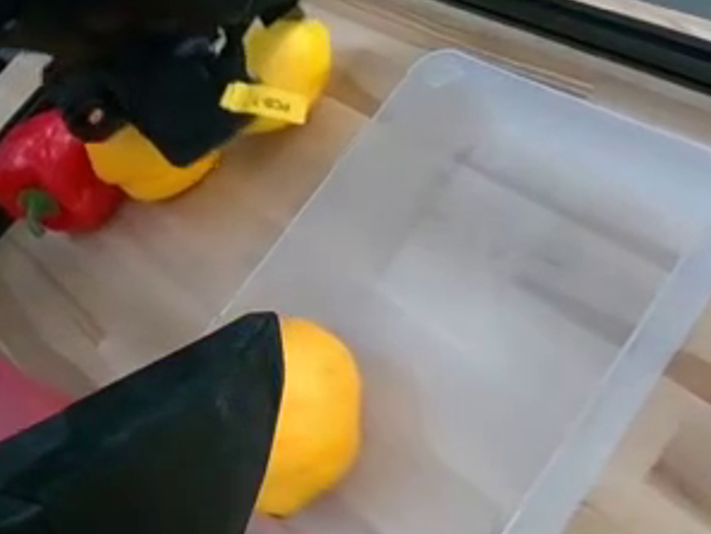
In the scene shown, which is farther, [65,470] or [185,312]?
[185,312]

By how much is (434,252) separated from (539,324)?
3.13 inches

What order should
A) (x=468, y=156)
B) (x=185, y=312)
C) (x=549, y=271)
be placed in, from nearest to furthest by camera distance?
(x=549, y=271), (x=468, y=156), (x=185, y=312)

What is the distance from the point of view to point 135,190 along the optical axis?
54.8 cm

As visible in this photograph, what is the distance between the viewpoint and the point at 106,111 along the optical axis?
0.470 metres

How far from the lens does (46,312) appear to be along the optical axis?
586 mm

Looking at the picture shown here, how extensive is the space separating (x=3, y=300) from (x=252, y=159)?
0.218 meters

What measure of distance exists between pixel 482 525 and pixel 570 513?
0.044m

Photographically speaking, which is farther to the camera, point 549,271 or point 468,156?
point 468,156

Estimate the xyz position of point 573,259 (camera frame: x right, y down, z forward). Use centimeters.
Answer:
(11.1, -0.3, 38.2)

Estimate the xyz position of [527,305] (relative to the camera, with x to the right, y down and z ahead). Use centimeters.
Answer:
(8.8, 2.0, 38.6)

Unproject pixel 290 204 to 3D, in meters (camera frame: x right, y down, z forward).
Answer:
(-0.038, -0.040, 0.506)

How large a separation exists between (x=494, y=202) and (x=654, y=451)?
16.1 cm

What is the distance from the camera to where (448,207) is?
1.440ft

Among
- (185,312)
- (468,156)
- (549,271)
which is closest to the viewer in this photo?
(549,271)

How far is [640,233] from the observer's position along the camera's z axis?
14.51 inches

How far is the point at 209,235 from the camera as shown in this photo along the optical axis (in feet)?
1.752

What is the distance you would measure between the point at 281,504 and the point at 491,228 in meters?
0.173

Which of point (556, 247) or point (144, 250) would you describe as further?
point (144, 250)

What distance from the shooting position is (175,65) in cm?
40.8

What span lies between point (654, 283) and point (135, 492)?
32.2cm

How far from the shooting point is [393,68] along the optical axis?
51.3cm

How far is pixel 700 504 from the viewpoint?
0.306m
